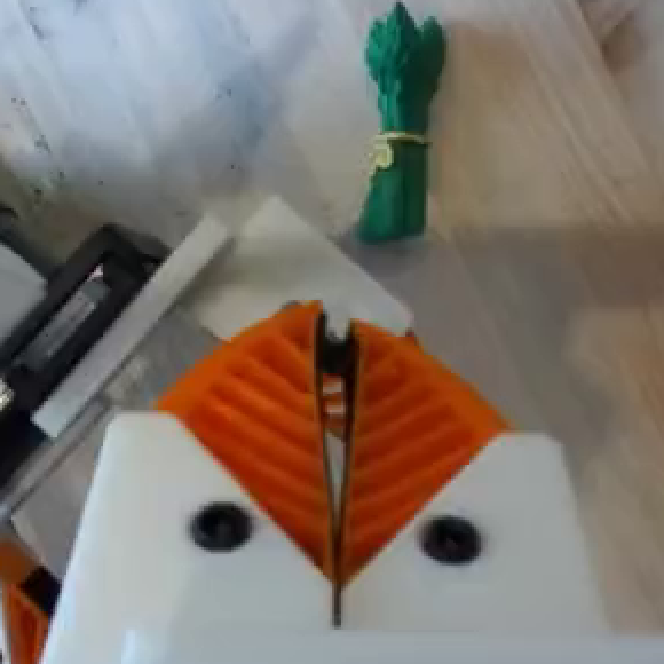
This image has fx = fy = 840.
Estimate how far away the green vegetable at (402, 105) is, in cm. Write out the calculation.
Actual size: about 10.0 cm
Edge pixels: (397, 240), (407, 7)
Apparent size = sqrt((407 - 397)^2 + (240 - 7)^2) = 233 px
Distance = focal length * actual size / apparent size = 840 * 10.0 / 233 = 36.1 cm
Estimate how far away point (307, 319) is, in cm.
16.8
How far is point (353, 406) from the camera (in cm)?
15.5
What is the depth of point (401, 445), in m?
0.143
